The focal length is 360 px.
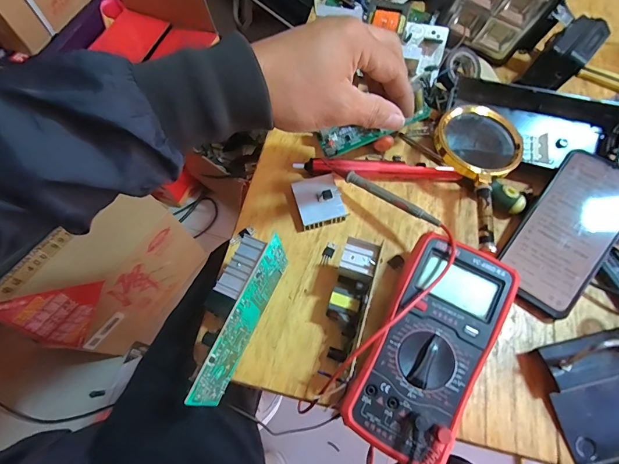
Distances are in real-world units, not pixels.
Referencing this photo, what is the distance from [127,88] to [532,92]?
0.40m

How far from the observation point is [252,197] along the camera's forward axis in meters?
0.41

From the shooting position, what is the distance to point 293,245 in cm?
38.3

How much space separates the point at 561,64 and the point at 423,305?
321mm

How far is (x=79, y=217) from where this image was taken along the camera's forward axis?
9.39 inches

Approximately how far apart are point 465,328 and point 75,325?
0.66 meters

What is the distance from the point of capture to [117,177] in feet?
0.73

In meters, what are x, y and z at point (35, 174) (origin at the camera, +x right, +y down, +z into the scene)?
(-0.154, -0.032, 0.202)

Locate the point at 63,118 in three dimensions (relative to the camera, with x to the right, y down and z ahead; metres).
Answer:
(-0.137, -0.063, 0.200)

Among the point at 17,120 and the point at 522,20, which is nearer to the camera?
the point at 17,120

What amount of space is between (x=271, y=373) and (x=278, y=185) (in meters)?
0.20

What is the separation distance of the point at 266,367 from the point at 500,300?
0.21m

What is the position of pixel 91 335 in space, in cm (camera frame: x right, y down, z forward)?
(-43.5, 20.6, 71.6)

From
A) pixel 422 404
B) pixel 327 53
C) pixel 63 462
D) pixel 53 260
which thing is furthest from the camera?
pixel 53 260

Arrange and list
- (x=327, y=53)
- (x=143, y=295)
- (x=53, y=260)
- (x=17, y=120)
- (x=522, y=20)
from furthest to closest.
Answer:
(x=143, y=295), (x=53, y=260), (x=522, y=20), (x=327, y=53), (x=17, y=120)

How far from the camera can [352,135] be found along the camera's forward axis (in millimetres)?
410

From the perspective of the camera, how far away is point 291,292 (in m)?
0.36

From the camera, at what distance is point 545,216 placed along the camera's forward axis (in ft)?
1.18

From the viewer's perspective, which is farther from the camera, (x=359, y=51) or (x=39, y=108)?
(x=359, y=51)

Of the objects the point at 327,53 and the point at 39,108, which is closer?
the point at 39,108

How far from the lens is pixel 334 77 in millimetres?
239

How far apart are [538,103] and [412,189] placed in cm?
17.0

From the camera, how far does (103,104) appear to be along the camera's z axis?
0.20 m
